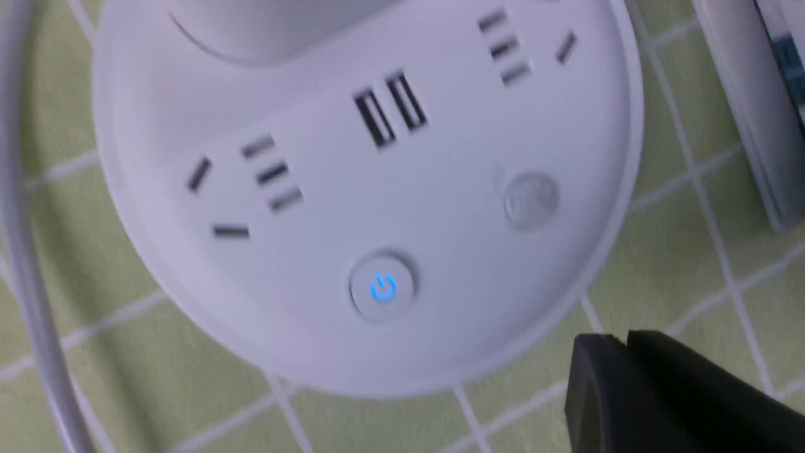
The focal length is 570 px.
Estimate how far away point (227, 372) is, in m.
0.16
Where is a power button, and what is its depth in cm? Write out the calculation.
Position in the image: (381, 282)
Endpoints: (374, 255), (390, 319)
Span in pixels = sqrt((390 - 374)^2 + (319 - 255)^2) = 66 px
Real span: about 1.6 cm
Depth = focal length * real span / span in pixels = 570 * 1.6 / 66 = 13.8 cm
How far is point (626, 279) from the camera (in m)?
0.18
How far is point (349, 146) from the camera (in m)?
0.13
